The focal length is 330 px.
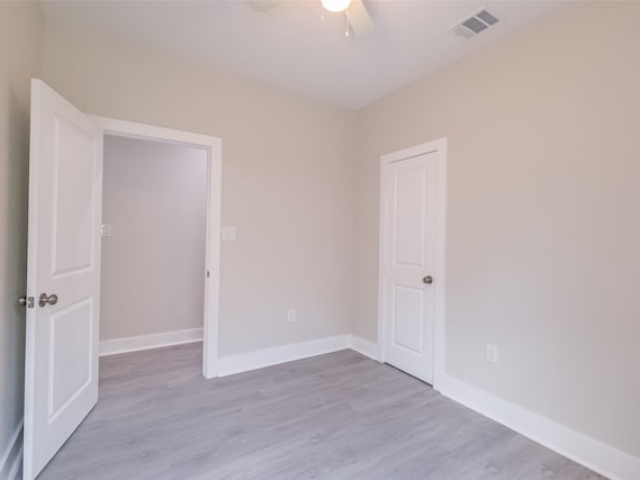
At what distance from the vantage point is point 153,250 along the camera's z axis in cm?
377

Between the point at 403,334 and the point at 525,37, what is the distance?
2503 millimetres

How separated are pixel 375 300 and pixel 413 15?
2.49 m

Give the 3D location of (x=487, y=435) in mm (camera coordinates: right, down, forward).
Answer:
(1075, 1254, 2084)

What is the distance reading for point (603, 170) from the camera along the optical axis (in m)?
1.80

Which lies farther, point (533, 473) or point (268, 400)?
point (268, 400)

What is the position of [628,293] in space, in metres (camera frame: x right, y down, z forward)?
(1.63, 0.29, 1.70)

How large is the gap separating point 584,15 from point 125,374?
4.26 m

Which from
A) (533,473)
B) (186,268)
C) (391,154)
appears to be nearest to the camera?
(533,473)

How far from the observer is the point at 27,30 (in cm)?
197

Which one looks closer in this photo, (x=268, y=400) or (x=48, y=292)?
(x=48, y=292)

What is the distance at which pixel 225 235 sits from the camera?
298 centimetres

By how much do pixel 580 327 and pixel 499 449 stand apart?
0.87 m

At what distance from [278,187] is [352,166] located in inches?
38.6

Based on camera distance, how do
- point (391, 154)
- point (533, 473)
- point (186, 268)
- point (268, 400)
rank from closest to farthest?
1. point (533, 473)
2. point (268, 400)
3. point (391, 154)
4. point (186, 268)

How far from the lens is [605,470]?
5.72ft

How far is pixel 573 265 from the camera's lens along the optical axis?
193 centimetres

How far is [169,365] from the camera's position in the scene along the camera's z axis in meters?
3.19

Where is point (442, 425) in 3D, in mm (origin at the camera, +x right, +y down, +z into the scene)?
(828, 1250, 2201)

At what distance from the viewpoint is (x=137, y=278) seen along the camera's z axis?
3688 mm

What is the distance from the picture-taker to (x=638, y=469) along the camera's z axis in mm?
1635

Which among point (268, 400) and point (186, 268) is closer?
point (268, 400)

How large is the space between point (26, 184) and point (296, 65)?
209cm
